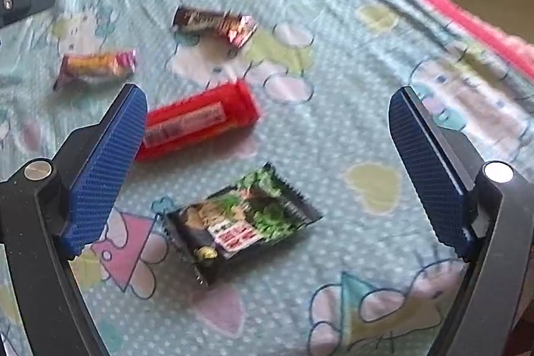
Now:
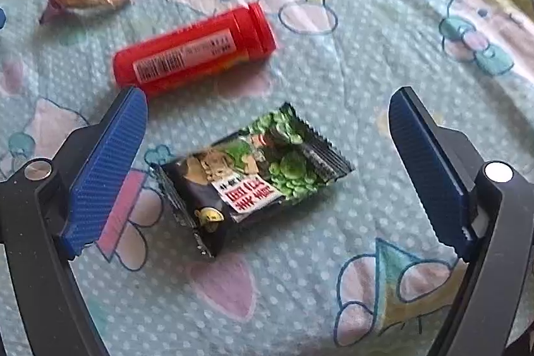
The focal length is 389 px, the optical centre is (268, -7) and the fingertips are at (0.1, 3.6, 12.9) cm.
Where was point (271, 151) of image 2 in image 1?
[255, 202]
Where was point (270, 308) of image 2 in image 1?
[256, 326]
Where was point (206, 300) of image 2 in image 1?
[204, 320]
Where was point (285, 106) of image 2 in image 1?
[267, 166]
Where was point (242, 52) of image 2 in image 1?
[231, 121]
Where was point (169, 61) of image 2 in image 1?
[170, 129]
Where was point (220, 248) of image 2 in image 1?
[215, 279]
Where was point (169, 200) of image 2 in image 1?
[173, 242]
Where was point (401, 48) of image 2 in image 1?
[367, 113]
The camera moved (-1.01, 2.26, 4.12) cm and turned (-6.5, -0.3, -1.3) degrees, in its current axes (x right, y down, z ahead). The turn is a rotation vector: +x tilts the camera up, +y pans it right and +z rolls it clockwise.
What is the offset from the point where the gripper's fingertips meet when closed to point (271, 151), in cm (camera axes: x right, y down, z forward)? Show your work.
Match in image 1: (255, 202)
Lens distortion: too large to triangulate
Depth ~ 17.1 cm
Right of the camera ~ 0.2 cm
Down from the camera ~ 7.4 cm
From the fingertips = (right, down, depth) - fingertips = (0.2, 7.4, 17.1) - (0.1, 3.6, 12.9) = (0.1, 3.8, 4.2) cm
Between the fingers? no
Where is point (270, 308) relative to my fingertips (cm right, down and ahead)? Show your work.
Match in image 1: (256, 326)
Lens distortion: too large to triangulate
Depth ~ 12.2 cm
Right of the camera ~ 0.1 cm
Down from the camera ~ 13.1 cm
From the fingertips = (right, down, depth) - fingertips = (0.1, 13.1, 12.2) - (0.1, 3.6, 12.9) = (0.0, 9.5, -0.7) cm
Between the fingers? no
